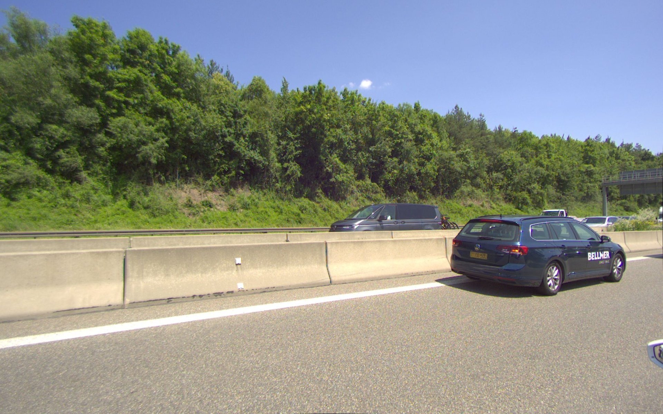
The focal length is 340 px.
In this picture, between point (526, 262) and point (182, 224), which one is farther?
point (182, 224)

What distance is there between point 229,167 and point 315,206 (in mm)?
9789

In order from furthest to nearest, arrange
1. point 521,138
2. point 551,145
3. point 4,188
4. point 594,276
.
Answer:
point 551,145, point 521,138, point 4,188, point 594,276

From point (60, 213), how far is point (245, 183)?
53.7 ft

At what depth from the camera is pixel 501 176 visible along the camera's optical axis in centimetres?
5816

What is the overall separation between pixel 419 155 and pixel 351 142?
999 cm

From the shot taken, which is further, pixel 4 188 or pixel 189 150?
pixel 189 150

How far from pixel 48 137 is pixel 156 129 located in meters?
8.21

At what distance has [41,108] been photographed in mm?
30289

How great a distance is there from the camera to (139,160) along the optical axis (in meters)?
31.2

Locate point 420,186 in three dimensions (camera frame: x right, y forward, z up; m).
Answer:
(12.50, 48.98, 3.18)

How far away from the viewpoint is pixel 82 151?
29318 mm

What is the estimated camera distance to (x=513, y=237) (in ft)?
19.7

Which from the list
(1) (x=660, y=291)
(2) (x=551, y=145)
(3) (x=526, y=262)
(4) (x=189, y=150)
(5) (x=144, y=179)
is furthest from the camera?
(2) (x=551, y=145)

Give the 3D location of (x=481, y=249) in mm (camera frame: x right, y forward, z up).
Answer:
(2757, 6348, -719)

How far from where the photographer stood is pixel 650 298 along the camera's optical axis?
5.99 m

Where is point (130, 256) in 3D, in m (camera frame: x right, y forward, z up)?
(-3.10, 5.17, -0.69)

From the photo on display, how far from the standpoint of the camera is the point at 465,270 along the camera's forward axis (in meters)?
6.49

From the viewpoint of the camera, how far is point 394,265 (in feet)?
25.2

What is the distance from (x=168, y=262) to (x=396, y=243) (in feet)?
15.7

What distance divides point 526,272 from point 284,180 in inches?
1371

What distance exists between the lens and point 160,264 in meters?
5.36
